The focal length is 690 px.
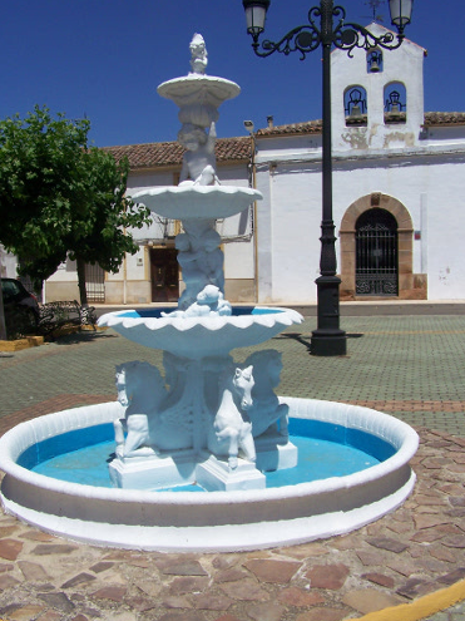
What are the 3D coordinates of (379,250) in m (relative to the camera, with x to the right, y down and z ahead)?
(5.08, -2.08, 24.03)

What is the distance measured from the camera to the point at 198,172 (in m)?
5.12

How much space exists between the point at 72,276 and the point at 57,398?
19876 mm

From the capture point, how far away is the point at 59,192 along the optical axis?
43.3 feet

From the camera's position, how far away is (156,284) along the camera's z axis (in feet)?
88.9

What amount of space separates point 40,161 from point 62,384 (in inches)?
214

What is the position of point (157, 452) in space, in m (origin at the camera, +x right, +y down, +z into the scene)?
(-0.54, 1.02, 4.92)

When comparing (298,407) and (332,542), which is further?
(298,407)

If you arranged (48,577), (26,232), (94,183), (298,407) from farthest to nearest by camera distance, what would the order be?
(94,183) > (26,232) > (298,407) > (48,577)

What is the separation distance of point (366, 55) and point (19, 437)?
71.5ft

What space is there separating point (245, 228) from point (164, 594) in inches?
880

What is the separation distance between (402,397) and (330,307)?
3.74 metres

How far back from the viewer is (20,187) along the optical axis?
12658 mm

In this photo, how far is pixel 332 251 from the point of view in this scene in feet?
38.5

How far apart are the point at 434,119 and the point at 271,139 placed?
552 centimetres

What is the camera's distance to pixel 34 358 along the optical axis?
488 inches

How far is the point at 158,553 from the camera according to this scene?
366cm

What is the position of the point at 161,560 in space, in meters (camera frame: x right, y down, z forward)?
(-0.38, 1.32, 3.58)

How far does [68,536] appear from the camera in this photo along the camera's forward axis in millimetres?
3861

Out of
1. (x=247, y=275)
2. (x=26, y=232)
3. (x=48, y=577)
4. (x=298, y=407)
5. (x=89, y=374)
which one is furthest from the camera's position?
(x=247, y=275)

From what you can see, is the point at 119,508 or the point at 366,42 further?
the point at 366,42

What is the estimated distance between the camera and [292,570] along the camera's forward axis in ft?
11.3

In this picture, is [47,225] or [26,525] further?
[47,225]
